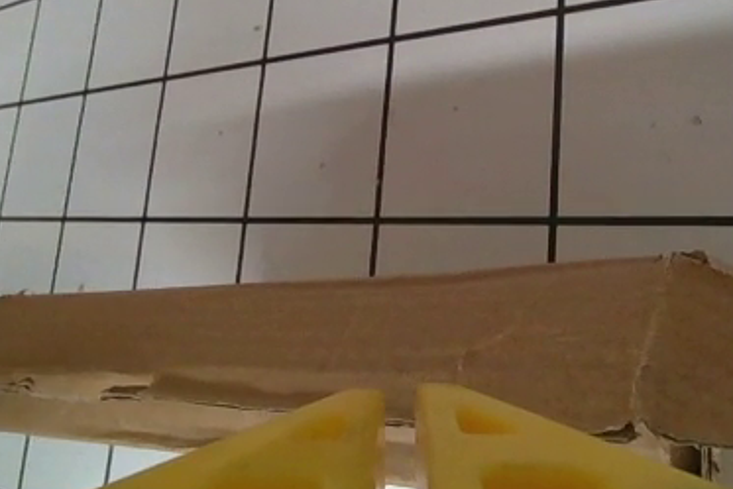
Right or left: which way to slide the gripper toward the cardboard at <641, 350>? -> Right, judging by the image.
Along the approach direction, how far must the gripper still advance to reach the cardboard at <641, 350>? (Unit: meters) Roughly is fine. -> Close to 0.04 metres.
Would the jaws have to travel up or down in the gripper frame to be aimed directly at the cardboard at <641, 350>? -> You'd move down.
